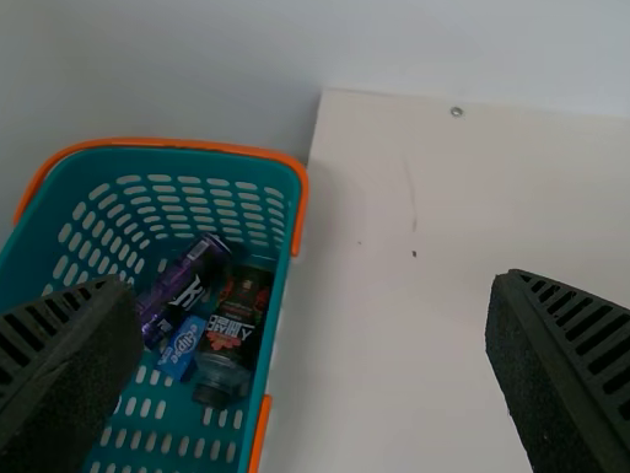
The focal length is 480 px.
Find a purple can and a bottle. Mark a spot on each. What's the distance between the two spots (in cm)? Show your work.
Purple can: at (179, 288), depth: about 56.4 cm
Bottle: at (229, 349), depth: about 51.7 cm
Gap across the image: about 9.3 cm
Depth gap = 56.4 - 51.7 = 4.7 cm
Total distance = sqrt(gap across the image^2 + depth gap^2) = sqrt(9.3^2 + 4.7^2) = 10.4 cm
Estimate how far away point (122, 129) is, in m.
0.703
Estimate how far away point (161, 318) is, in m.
0.555
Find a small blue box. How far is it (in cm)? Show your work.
Location: (179, 350)
Opposite edges: (168, 373), (197, 316)
Apparent size = sqrt((197 - 168)^2 + (373 - 316)^2) = 64 px
Physical size: about 7.2 cm
Depth = focal length * physical size / apparent size = 480 * 7.2 / 64 = 54.0 cm
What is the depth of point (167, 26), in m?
0.550
